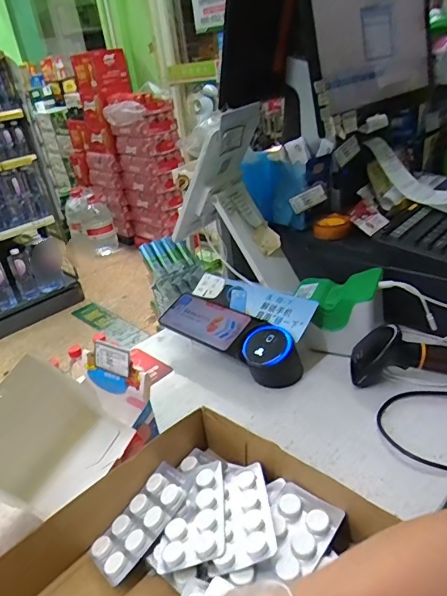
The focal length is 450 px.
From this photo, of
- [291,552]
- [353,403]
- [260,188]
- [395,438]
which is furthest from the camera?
[260,188]

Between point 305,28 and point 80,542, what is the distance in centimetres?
69.3

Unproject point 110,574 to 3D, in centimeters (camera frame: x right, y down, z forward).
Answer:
(-10.3, 25.1, 40.7)

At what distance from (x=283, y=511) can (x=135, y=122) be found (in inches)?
98.81

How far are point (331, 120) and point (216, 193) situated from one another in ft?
0.661

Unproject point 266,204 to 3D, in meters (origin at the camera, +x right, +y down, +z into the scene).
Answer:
(0.078, -0.171, 0.816)

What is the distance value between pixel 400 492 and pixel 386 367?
188mm

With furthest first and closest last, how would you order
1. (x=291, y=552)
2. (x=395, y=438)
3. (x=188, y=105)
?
(x=188, y=105) → (x=395, y=438) → (x=291, y=552)

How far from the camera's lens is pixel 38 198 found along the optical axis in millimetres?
2348

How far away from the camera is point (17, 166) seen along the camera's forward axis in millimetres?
2231

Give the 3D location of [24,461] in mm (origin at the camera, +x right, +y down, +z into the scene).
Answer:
(-210, 172, 471)

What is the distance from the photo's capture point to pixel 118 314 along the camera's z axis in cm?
245.2

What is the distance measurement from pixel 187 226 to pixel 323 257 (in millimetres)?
236

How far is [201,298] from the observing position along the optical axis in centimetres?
73.2

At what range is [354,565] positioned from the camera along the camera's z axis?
260mm

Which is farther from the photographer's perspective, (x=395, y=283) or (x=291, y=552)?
(x=395, y=283)

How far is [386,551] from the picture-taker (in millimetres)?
270

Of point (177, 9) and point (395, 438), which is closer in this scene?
point (395, 438)

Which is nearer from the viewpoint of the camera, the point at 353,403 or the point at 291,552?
the point at 291,552

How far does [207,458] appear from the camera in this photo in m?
0.507

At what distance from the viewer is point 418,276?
661 millimetres

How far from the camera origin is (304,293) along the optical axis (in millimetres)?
696

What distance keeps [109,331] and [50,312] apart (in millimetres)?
485
